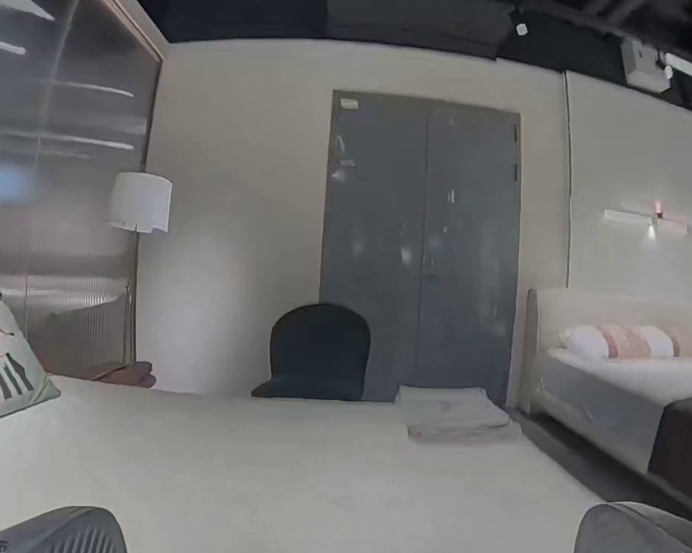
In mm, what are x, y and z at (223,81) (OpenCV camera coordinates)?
(-913, -1468, 2860)

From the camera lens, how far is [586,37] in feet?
9.747

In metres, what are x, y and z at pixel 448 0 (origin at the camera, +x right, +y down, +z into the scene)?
(0.646, -1.791, 2.282)

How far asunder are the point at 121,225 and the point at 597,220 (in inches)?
130.69

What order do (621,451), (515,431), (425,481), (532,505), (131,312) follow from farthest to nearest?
(131,312)
(621,451)
(515,431)
(425,481)
(532,505)

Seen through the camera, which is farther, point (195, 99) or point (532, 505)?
point (195, 99)

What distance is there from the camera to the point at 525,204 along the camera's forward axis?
2922 mm

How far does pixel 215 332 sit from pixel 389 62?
2.349 m

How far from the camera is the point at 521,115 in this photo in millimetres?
2931

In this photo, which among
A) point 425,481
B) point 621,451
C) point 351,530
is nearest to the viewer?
point 351,530

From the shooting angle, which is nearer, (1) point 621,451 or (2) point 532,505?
(2) point 532,505

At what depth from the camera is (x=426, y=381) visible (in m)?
2.904

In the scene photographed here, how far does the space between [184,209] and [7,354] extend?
1991mm

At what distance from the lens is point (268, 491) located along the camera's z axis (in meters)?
0.706

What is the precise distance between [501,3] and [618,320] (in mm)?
2356

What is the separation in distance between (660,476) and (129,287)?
3261mm

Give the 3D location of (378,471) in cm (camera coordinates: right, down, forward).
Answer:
(6.8, 41.5, 82.8)

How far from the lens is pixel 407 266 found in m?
2.896

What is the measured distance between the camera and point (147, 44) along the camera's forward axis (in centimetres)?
257.3

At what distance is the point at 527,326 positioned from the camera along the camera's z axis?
2855mm

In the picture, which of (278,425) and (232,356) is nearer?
(278,425)

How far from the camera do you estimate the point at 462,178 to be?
9.557ft

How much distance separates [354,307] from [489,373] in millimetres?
1123
